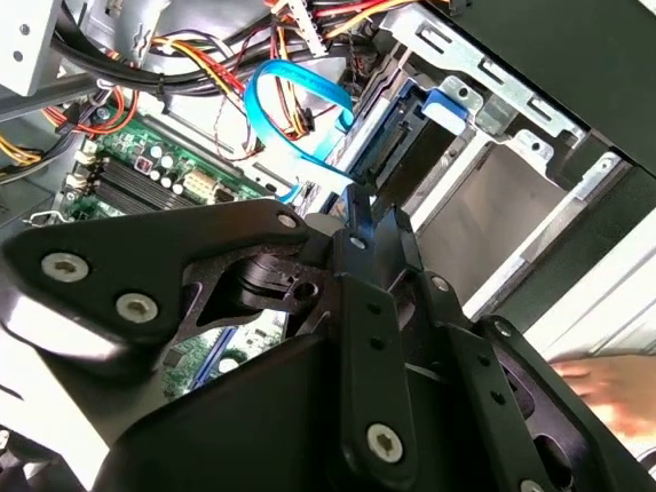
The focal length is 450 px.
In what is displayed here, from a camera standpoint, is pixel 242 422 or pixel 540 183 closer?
pixel 242 422

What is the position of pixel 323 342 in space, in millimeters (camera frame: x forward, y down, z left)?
(88, 19, 1)

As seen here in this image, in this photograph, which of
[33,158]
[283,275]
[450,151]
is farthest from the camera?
[33,158]

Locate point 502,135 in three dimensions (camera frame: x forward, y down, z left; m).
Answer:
(0.175, -0.043, -0.068)

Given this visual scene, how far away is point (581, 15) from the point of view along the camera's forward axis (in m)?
0.14

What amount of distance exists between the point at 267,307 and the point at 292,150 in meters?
0.07

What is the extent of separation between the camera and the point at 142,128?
1.059 ft

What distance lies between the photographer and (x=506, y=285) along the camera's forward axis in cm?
18.8

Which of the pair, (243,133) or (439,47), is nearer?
(439,47)

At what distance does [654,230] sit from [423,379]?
0.36m

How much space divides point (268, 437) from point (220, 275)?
0.04m

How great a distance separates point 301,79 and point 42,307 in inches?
6.53

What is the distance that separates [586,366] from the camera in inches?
15.62

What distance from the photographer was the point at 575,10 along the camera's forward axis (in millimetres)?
138

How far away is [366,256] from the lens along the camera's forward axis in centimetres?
11.7

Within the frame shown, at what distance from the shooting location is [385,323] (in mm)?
89

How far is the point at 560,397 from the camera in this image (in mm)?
100

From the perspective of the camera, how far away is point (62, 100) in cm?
25.9

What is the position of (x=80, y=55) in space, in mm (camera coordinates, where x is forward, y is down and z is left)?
(228, -95, 123)

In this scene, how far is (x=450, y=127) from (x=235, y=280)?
10.4 centimetres

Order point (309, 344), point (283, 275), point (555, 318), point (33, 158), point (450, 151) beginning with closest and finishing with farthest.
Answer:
point (309, 344) → point (283, 275) → point (450, 151) → point (33, 158) → point (555, 318)

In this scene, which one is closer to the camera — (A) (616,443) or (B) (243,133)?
(A) (616,443)

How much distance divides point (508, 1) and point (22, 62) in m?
0.17
